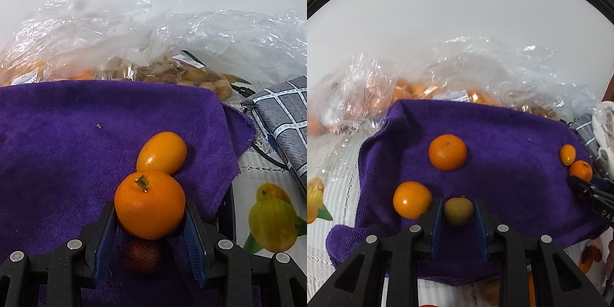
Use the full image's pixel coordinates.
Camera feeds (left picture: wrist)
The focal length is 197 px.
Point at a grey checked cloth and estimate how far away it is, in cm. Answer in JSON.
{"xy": [302, 144], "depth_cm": 13.8}
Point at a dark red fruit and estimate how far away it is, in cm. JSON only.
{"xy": [142, 254], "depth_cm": 9.9}
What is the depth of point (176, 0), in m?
0.17
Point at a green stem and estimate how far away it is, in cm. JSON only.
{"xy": [142, 183], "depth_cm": 10.3}
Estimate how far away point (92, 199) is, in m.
0.14
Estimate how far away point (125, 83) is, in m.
0.19
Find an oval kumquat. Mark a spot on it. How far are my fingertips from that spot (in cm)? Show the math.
Where the fingertips would meet: pixel (151, 211), depth ≈ 12.9 cm
Oval kumquat: pixel (162, 152), depth ≈ 13.7 cm
Forward = object depth − fingertip depth = 13.7 − 12.9 = 0.8 cm
Right of the fingertips ≈ 0.8 cm
Down from the fingertips ≈ -4.0 cm
Total distance = √(forward² + right² + down²) = √(0.8² + 0.8² + (-4.0)²) = 4.2 cm
